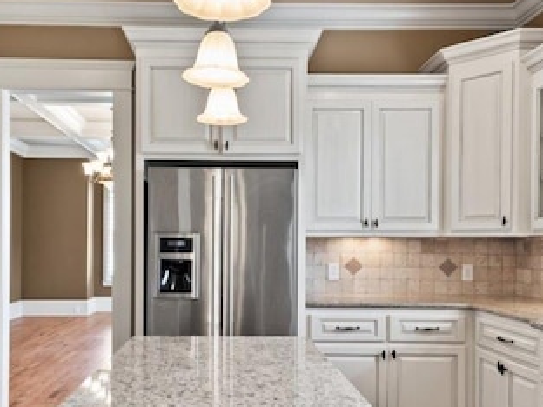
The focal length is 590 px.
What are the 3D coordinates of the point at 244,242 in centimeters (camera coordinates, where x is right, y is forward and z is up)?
(-16, 345, -23)

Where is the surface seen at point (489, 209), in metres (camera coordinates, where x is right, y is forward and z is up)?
(1.30, 3.70, -0.05)

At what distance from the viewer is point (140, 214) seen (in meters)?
3.59

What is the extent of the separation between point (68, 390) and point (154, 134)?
2.53 m

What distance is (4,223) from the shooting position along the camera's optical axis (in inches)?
158

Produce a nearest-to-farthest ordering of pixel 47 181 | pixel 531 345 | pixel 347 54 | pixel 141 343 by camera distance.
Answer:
pixel 141 343 < pixel 531 345 < pixel 347 54 < pixel 47 181

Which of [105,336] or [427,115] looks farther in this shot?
[105,336]

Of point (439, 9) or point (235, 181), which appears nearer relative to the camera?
point (235, 181)

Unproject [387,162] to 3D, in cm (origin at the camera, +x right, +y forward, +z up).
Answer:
(73, 394, 25)

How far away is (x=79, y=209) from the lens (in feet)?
31.6

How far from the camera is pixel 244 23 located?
4.10 m

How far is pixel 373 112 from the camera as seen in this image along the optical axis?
13.0 ft

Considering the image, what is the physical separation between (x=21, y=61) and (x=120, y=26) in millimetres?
724

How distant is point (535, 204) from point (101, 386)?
288 cm

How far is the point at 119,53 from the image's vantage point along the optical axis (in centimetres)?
416

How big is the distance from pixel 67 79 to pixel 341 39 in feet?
6.35

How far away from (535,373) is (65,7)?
364 centimetres

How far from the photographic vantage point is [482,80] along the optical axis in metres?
3.77

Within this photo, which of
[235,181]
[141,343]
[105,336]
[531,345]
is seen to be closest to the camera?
[141,343]

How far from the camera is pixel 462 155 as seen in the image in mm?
3848

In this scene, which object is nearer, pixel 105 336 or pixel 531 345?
pixel 531 345

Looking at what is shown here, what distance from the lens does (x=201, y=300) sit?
340cm

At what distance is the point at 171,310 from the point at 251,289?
19.1 inches
